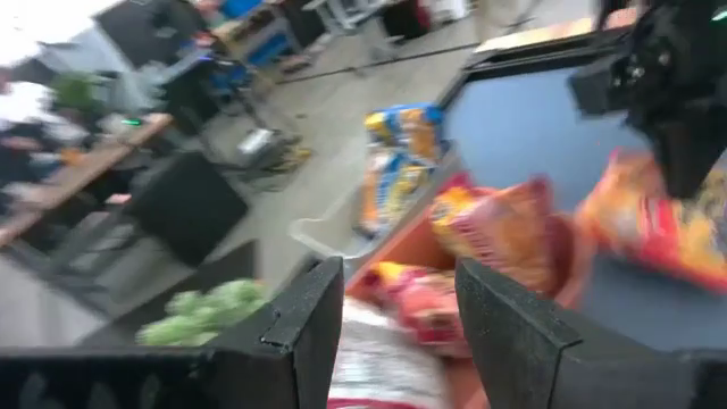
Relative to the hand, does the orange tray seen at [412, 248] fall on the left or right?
right
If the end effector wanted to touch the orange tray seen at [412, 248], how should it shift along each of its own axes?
3.3 cm right; 10.3 cm down; 22.5 cm forward
